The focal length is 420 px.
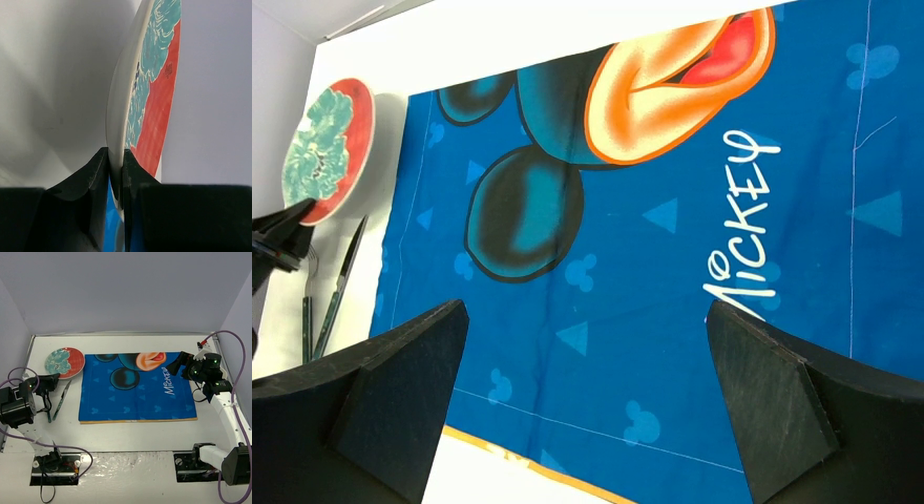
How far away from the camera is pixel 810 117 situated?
0.31 metres

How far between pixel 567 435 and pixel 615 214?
8.00 inches

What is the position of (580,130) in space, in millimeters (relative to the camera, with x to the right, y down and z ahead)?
(-3, -121, 417)

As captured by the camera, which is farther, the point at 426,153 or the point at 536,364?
the point at 426,153

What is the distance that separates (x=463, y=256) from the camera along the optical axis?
472mm

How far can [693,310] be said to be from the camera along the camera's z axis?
1.085 feet

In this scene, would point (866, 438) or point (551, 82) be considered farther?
point (551, 82)

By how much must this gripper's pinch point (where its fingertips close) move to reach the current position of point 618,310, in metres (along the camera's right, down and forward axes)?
(0.030, 0.032, 0.213)

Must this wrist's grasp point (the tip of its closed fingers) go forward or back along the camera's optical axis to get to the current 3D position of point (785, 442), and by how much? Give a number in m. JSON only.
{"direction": "back", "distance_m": 0.060}

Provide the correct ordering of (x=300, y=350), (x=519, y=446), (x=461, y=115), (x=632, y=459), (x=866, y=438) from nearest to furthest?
1. (x=866, y=438)
2. (x=632, y=459)
3. (x=519, y=446)
4. (x=461, y=115)
5. (x=300, y=350)

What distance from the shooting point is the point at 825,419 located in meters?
0.07

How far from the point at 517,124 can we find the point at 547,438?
0.33 metres

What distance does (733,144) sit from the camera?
337 mm

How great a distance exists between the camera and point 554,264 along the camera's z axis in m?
0.40

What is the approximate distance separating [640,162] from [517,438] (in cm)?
28.5

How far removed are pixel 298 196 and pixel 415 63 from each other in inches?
10.12

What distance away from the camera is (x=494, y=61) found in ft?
1.66

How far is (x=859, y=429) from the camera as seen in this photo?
64mm

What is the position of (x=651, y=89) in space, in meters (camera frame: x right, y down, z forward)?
(0.062, -0.150, 0.385)

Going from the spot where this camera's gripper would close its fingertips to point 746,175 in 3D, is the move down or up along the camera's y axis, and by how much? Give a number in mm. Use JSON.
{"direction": "up", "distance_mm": 80}

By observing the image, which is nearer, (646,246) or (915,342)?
(915,342)

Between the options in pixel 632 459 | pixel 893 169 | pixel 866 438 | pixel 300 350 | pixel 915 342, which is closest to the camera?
pixel 866 438

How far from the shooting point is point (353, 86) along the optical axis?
573 mm

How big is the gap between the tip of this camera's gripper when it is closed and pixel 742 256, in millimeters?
208

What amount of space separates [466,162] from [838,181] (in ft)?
1.27

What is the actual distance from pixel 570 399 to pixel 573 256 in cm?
13.1

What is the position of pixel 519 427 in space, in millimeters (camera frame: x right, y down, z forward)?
(-63, 170, 397)
